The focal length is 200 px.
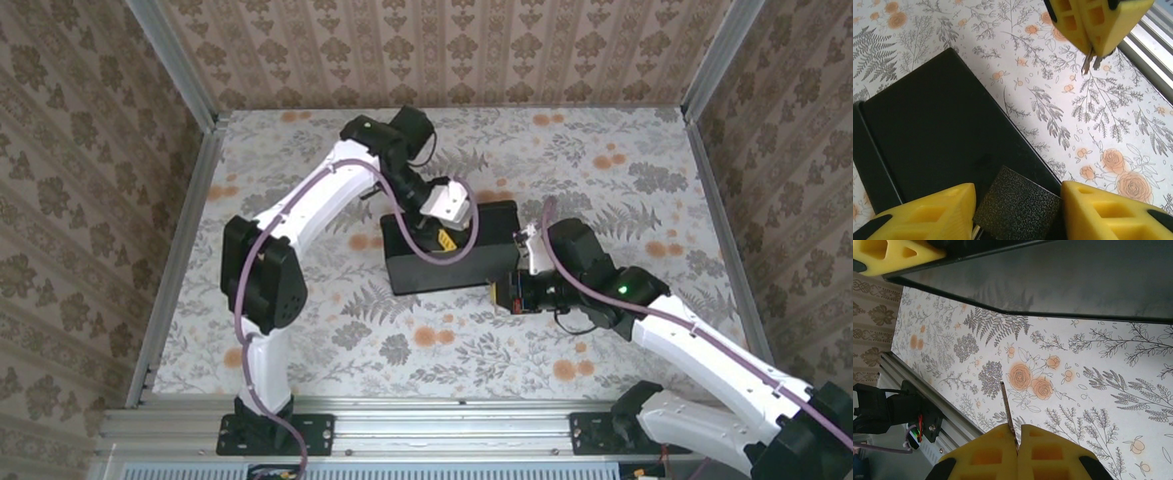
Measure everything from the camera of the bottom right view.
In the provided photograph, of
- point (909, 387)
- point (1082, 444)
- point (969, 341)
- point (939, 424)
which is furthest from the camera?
point (909, 387)

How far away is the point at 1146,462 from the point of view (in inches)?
7.34

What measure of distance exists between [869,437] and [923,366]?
0.404 metres

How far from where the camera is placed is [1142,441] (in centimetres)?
18.9

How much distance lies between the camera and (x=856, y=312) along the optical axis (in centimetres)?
57.7

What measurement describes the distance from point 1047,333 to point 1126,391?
0.117 m

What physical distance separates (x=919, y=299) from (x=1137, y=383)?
0.518 metres

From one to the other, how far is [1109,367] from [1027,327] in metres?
0.125

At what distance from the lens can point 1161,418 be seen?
0.181 meters

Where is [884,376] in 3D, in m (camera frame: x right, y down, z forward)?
(-0.424, 0.055, 0.629)

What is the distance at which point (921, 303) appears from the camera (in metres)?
0.499

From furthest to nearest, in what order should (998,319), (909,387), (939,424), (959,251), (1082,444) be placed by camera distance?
(909,387), (939,424), (998,319), (1082,444), (959,251)

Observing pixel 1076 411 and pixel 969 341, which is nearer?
pixel 1076 411

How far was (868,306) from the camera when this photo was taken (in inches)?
23.33

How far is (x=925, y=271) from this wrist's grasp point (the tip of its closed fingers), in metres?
0.112

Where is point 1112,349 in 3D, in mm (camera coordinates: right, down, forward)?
(107, -12, 212)

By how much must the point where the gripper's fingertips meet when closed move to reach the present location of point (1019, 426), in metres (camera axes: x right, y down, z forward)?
(0.007, 0.063, 0.195)

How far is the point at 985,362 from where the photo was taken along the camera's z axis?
1.100 feet

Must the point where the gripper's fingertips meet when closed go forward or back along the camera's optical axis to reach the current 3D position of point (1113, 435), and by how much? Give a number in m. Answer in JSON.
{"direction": "forward", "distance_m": 0.112}

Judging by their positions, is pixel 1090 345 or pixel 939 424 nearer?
pixel 1090 345

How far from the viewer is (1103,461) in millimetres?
210

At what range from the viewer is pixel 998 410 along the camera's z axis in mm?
309

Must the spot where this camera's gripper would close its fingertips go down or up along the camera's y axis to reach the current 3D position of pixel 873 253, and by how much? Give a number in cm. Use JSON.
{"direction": "up", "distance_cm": 8.5}

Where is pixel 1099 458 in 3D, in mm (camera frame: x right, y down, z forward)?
(94, 109, 212)

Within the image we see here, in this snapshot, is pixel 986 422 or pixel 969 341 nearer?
pixel 986 422

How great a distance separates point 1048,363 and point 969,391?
0.169 meters

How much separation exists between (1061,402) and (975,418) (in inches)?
6.64
